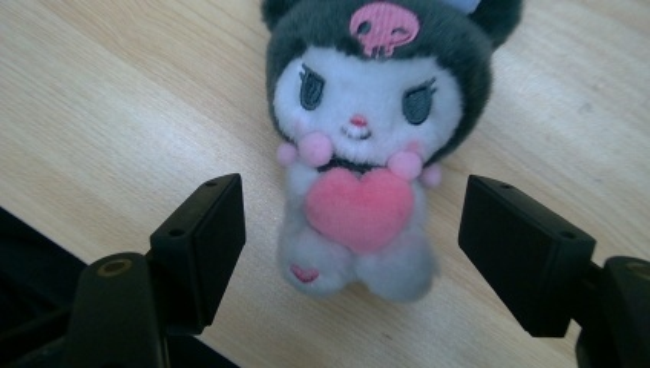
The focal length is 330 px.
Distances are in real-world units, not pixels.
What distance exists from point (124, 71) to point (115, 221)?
69 millimetres

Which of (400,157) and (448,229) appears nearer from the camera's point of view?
(400,157)

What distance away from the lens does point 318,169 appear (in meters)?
0.099

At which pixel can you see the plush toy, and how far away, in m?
(368, 144), 0.098 m

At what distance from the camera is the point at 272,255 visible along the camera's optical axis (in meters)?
0.151

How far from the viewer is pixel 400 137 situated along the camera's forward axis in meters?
0.096

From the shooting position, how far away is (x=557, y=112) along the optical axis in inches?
5.30

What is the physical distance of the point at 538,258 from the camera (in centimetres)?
6.9

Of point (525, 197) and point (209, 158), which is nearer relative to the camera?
point (525, 197)

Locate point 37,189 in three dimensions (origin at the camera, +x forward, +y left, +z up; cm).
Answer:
(15.7, 13.6, -0.3)

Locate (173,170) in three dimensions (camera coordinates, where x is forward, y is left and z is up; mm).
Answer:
(150, 68, 6)

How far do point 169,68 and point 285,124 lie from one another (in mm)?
78

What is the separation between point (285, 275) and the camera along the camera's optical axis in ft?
0.331

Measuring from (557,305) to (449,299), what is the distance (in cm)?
8.1

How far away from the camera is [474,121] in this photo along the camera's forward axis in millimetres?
102

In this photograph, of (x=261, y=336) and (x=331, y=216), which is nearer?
(x=331, y=216)

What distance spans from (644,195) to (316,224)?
13.9 cm

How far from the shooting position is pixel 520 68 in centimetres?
13.4
